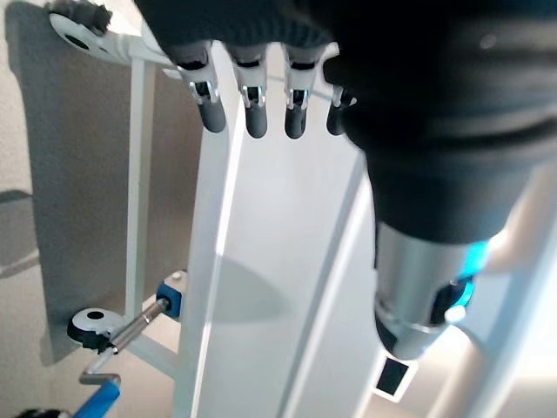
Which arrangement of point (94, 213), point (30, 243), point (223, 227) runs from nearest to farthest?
point (223, 227)
point (30, 243)
point (94, 213)

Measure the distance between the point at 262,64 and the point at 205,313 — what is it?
25.6 centimetres

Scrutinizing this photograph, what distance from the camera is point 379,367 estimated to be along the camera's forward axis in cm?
24.1

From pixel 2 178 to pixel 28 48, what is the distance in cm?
21.0

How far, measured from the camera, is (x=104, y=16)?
0.40 metres

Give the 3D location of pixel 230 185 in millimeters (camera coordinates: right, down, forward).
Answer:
(-52, -37, 261)

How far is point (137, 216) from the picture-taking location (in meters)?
0.52

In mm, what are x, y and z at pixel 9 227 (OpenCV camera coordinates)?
(-472, 7, 465)

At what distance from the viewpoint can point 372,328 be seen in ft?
0.77

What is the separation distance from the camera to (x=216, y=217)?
278 mm

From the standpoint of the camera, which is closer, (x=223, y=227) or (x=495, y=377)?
(x=495, y=377)

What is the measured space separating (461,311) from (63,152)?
65.2cm

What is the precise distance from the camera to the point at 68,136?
0.51 metres

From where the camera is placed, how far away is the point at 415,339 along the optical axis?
0.09m

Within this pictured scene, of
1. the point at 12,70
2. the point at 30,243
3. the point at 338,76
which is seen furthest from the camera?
the point at 30,243

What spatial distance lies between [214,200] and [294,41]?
9.70 inches

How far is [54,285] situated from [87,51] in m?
0.45

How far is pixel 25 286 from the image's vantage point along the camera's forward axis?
1.675ft

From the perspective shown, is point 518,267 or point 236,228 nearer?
point 518,267

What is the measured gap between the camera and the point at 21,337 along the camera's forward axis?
0.52 meters

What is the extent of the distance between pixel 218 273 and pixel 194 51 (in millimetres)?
228

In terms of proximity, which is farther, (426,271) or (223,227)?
(223,227)

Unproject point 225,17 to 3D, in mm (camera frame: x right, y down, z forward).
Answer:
(-14, -49, 66)
